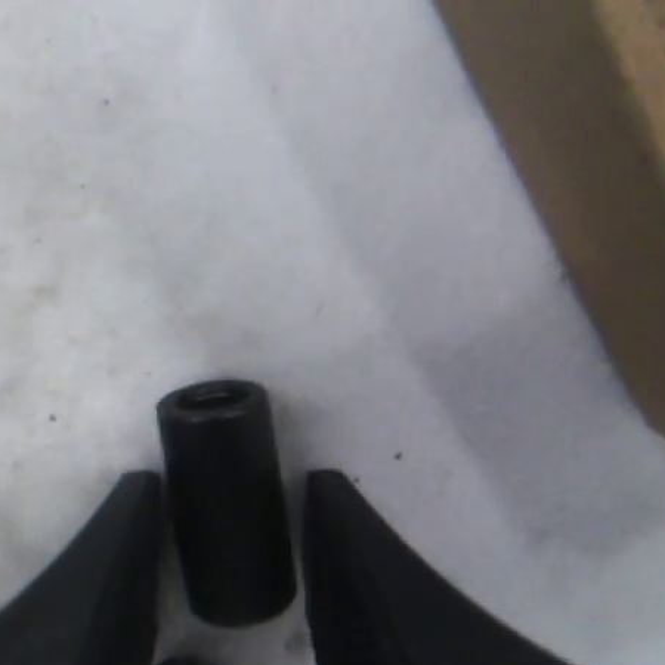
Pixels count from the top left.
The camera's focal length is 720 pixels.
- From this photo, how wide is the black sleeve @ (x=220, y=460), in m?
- around 0.018m
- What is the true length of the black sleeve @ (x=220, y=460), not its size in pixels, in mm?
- around 37mm
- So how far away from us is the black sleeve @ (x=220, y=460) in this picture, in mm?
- around 105mm
